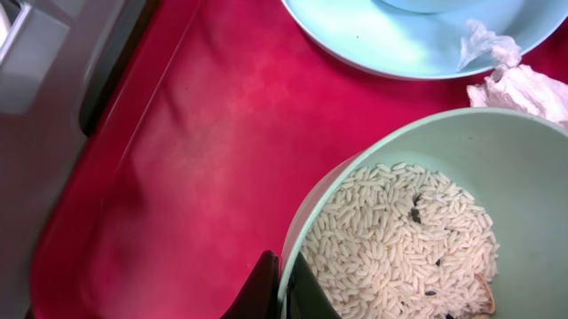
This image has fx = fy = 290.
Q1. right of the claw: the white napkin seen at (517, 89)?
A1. Yes.

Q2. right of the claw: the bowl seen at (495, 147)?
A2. Yes.

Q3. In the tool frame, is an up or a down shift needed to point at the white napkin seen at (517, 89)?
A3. up

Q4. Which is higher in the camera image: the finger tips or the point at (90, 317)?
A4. The finger tips.

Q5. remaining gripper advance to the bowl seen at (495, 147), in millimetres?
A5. 23

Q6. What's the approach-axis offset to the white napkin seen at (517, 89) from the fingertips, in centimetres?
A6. 7.0

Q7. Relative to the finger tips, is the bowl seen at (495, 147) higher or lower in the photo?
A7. Higher.

